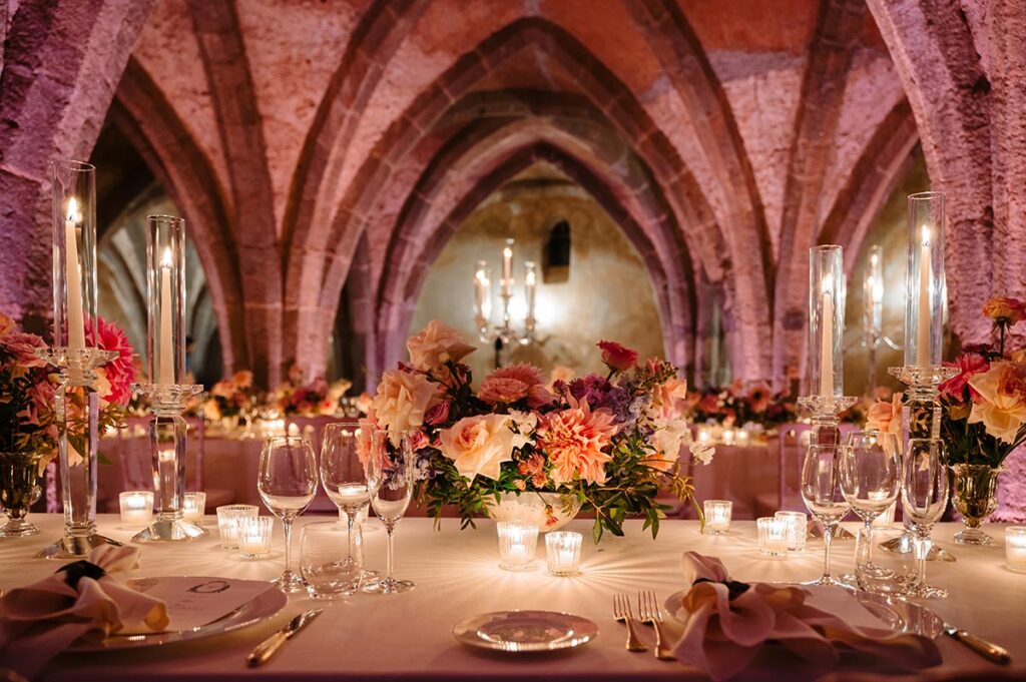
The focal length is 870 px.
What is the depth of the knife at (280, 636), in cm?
122.8
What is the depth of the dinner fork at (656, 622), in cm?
136.1
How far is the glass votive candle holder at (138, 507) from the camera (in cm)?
221.7
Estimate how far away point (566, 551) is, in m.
1.662
